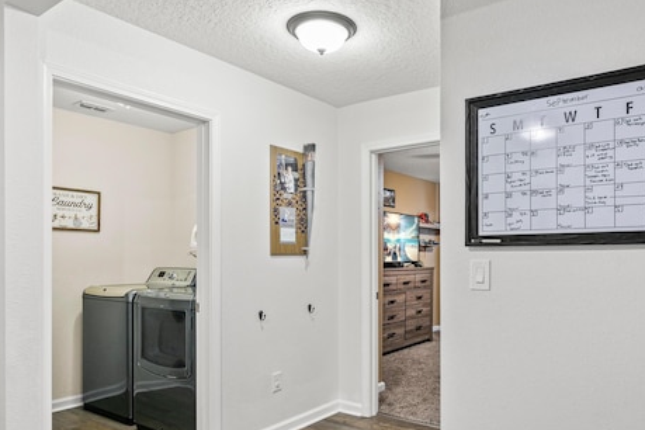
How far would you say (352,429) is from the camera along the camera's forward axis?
3416 mm

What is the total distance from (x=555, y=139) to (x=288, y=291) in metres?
2.15

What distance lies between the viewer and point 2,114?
207 cm

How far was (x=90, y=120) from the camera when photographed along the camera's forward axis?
4283mm

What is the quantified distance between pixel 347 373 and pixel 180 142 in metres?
2.63

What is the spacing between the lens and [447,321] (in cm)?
199

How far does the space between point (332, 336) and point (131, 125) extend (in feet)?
8.46

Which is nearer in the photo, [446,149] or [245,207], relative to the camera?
[446,149]

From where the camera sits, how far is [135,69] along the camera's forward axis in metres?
2.65

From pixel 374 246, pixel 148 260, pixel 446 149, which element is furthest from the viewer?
pixel 148 260

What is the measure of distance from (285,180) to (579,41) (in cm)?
212

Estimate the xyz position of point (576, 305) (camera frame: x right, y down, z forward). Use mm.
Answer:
(905, 322, 1694)

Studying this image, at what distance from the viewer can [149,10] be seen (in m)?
2.47

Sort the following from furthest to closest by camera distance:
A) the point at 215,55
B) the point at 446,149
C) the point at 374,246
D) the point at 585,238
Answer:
1. the point at 374,246
2. the point at 215,55
3. the point at 446,149
4. the point at 585,238

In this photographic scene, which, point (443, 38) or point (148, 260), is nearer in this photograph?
point (443, 38)

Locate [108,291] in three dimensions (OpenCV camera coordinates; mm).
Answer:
(-1630, 593, 3901)

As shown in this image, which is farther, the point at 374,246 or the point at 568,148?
the point at 374,246

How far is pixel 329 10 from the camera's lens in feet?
7.88

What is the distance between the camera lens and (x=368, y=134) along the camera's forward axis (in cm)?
379

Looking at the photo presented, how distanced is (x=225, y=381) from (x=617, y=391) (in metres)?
2.14

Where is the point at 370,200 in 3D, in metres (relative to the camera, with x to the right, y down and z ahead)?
(0.37, -0.11, 3.75)

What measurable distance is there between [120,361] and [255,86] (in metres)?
2.21

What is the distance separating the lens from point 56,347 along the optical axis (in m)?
3.99
